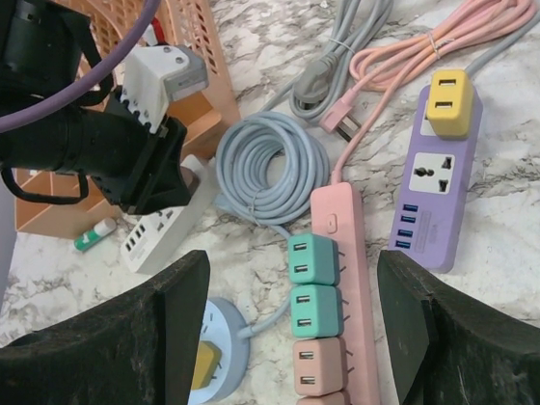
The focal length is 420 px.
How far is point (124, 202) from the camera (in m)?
0.375
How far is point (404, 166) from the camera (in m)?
0.362
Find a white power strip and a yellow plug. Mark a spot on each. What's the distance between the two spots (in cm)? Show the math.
White power strip: pixel (161, 230), depth ≈ 49.4 cm
Yellow plug: pixel (450, 100), depth ≈ 30.6 cm
Offset across the image ≈ 30.0 cm
Depth offset = 49.4 - 30.6 = 18.8 cm
Total distance = √(offset across the image² + depth offset²) = √(30.0² + 18.8²) = 35.4 cm
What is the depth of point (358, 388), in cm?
33.9
